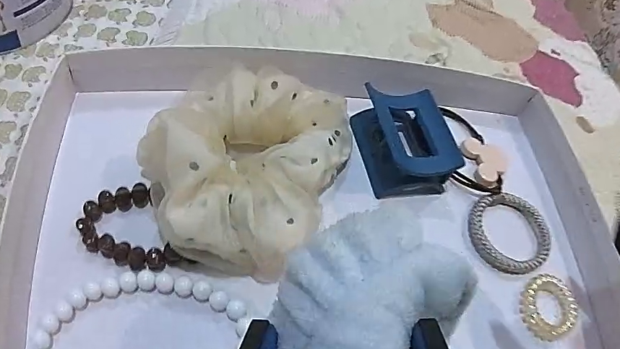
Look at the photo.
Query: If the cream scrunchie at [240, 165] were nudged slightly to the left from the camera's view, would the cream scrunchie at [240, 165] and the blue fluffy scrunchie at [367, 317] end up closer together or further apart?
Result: further apart
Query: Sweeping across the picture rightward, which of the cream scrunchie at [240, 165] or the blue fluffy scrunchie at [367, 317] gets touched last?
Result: the blue fluffy scrunchie
